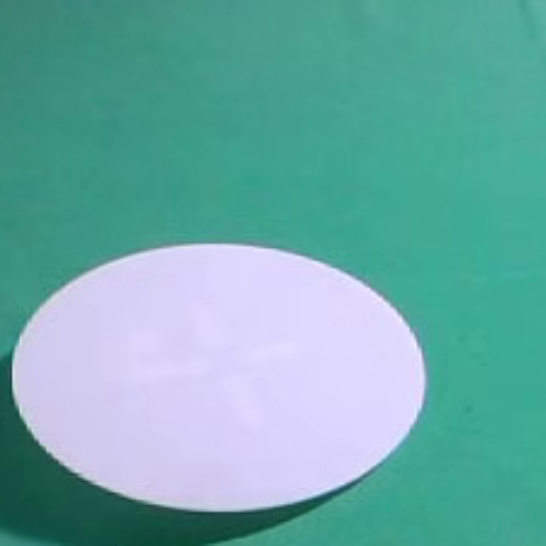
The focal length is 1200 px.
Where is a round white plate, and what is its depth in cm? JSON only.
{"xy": [201, 376], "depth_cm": 34.4}
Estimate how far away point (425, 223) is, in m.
0.41
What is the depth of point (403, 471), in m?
0.32
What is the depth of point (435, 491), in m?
0.31
